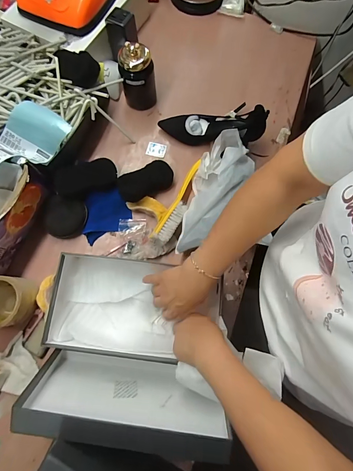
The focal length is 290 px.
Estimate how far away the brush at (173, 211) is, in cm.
63.1
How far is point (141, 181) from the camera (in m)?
0.632
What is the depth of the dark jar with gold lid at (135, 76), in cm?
66.2
